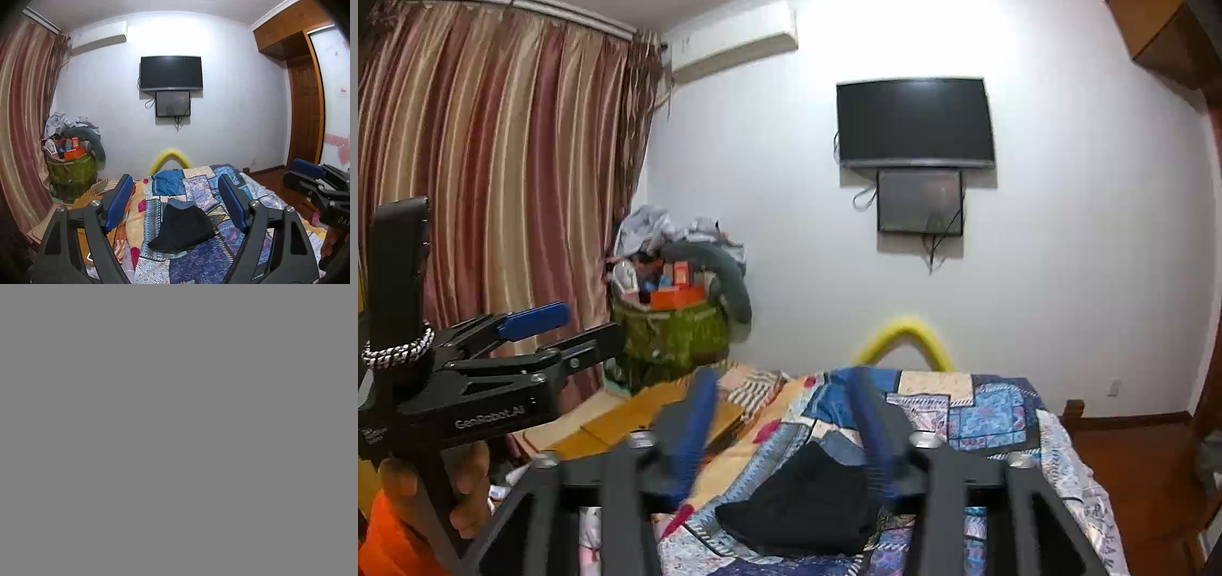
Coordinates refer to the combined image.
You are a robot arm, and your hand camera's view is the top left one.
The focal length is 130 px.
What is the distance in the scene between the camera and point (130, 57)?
4.402 ft

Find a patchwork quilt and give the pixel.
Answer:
(192, 262)

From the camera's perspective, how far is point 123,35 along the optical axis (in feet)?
3.812

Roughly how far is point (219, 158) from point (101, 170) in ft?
5.223

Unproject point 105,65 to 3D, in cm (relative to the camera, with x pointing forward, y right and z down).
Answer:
(132.1, -87.5, -93.9)

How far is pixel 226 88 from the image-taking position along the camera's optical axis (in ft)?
5.067

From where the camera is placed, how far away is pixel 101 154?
1.431 meters

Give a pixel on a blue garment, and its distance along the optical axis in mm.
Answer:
(181,203), 662 mm

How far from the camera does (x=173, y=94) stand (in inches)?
56.10

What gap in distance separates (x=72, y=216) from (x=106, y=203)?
1.25 inches

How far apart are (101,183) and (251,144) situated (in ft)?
6.256

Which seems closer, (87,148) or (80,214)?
(80,214)

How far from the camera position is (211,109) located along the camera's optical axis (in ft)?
5.165

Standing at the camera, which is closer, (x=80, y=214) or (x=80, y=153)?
(x=80, y=214)

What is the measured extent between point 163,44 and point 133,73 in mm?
544

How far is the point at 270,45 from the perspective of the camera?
115.8cm

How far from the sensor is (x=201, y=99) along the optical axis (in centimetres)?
153.8

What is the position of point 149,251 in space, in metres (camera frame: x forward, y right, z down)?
(0.365, -0.099, 0.414)

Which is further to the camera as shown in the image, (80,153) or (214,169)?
(80,153)
